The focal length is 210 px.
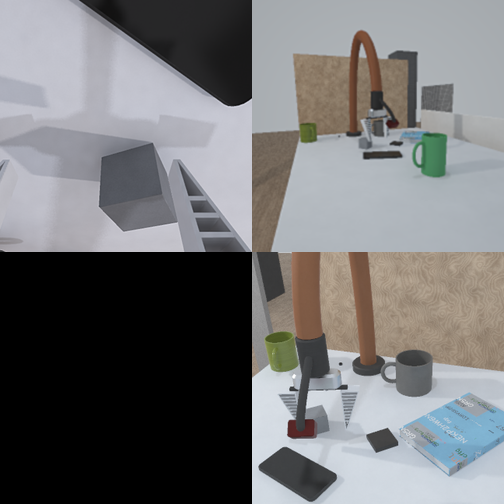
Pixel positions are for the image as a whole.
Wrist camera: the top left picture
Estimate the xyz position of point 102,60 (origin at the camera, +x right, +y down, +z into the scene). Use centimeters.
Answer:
(-1.3, -3.5, 11.5)

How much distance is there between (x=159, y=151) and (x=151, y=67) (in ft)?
0.235

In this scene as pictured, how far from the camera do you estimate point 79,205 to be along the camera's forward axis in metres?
0.219

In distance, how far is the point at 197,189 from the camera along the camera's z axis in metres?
0.098

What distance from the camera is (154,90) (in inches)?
5.09

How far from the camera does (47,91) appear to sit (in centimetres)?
12.6

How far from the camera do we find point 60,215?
0.233 m

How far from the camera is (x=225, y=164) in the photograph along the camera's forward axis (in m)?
0.180

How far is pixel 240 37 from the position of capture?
0.102m

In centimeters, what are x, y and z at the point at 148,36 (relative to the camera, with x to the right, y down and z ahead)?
(1.0, -4.1, 9.9)

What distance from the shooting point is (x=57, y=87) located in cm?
12.4

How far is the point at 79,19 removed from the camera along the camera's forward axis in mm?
100

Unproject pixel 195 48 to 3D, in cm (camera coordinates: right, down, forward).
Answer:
(3.3, -3.7, 10.4)
